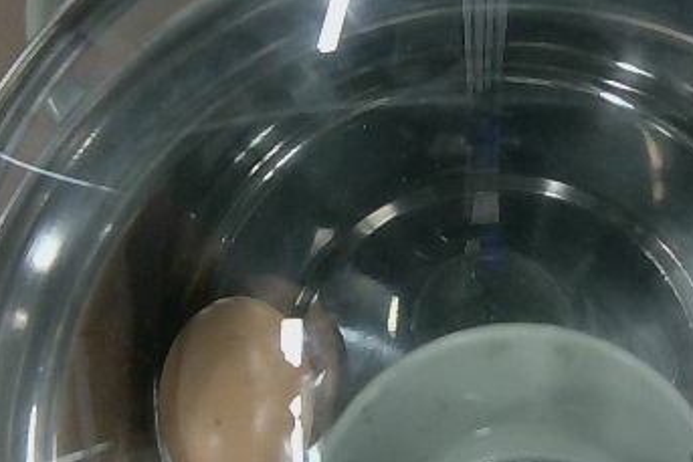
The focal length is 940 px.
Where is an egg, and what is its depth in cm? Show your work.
Position in the image: (235, 372)
Opposite edges: (158, 404), (308, 404)
Span in the image = 308 − 158 = 150 px
Real span ≈ 4.1 cm
Distance from the camera = focal length × real span / span in the image = 940 × 4.1 / 150 = 25.7 cm
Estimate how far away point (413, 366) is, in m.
0.165
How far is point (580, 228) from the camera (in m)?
0.284
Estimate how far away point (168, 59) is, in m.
0.198
